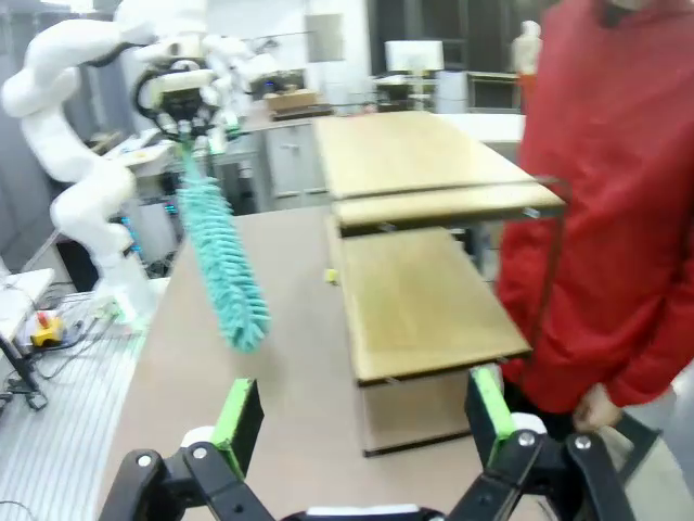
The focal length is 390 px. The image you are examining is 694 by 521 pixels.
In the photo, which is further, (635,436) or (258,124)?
(258,124)

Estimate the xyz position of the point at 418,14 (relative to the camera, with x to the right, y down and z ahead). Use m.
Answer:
(1.149, -4.223, 5.382)

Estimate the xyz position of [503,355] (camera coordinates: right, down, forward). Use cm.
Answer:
(17.5, 9.4, 40.8)

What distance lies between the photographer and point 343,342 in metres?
0.673

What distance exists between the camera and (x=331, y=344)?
0.672 meters

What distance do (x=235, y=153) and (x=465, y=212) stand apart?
2.163 m

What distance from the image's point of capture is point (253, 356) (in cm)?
65.5

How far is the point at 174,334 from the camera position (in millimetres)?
710

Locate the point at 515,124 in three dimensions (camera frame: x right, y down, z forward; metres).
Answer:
(0.975, -0.856, 2.018)

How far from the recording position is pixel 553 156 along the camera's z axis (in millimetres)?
539

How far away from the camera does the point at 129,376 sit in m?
0.804

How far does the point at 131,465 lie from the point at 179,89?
0.586 meters

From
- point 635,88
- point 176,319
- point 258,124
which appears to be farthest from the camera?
point 258,124

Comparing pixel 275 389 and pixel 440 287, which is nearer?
pixel 440 287

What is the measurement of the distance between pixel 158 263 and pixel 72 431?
2.066 meters

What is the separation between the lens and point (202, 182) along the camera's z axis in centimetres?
58.9

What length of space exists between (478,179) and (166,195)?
2.448 metres

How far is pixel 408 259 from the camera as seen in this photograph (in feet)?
1.898

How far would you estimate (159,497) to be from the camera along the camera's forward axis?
8.4cm

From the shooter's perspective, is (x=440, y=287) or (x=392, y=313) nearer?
(x=392, y=313)

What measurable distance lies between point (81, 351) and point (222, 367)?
54.9cm

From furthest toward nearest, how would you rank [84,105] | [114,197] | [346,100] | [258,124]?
[346,100] > [84,105] > [258,124] > [114,197]

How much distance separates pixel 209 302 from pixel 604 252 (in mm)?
742
